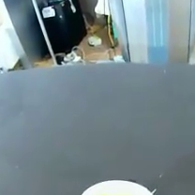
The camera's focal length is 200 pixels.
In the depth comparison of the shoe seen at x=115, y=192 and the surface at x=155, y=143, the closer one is the shoe seen at x=115, y=192.
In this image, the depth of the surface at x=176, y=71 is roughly 34.8 centimeters.
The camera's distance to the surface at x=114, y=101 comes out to 32.2 centimeters.
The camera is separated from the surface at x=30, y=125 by 32.5 centimeters.
